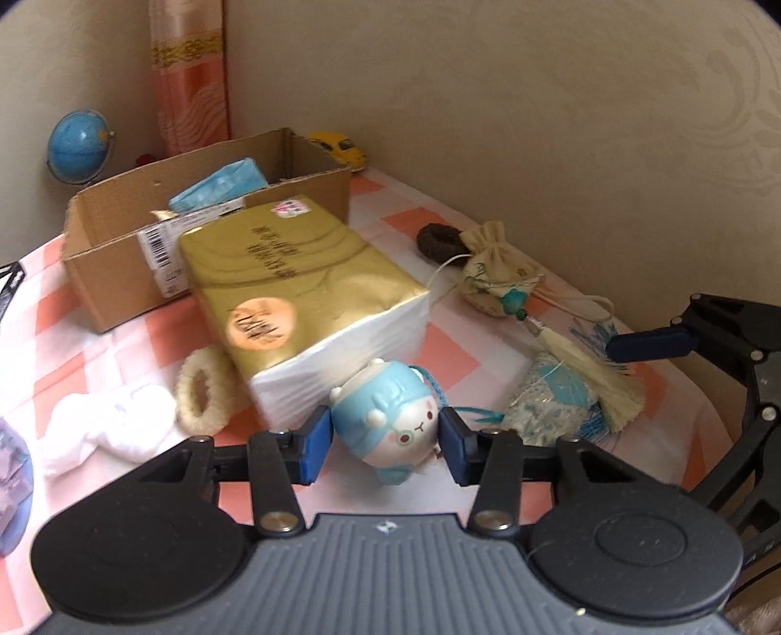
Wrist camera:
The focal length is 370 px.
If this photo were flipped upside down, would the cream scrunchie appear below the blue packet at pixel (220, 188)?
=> No.
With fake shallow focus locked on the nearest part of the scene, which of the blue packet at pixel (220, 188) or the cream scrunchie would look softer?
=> The blue packet.
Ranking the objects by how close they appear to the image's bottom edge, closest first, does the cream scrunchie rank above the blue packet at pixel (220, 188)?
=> Yes.
